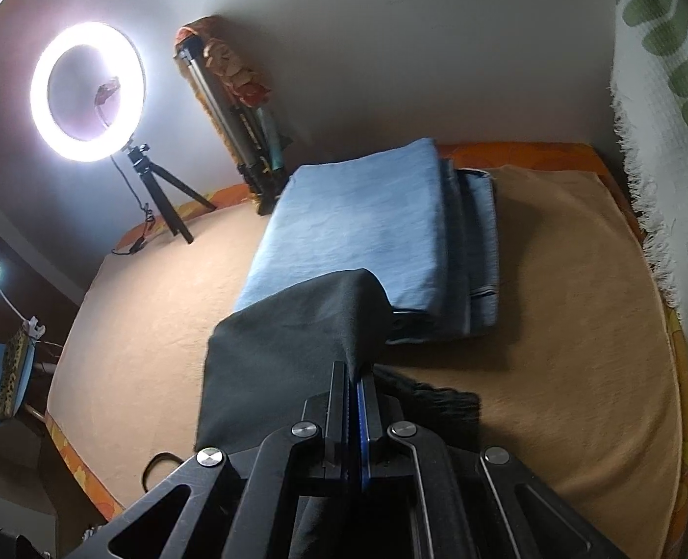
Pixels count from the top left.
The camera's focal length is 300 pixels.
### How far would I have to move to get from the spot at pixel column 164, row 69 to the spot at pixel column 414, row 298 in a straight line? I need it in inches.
Around 21.4 inches.

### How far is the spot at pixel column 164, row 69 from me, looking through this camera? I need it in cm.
Around 36.1 centimetres.

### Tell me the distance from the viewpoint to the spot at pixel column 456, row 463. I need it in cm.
Around 6.8 centimetres.

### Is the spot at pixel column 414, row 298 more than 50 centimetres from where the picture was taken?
No.

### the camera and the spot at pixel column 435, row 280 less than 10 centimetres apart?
No.

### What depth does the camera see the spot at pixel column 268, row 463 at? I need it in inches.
Around 2.5 inches.

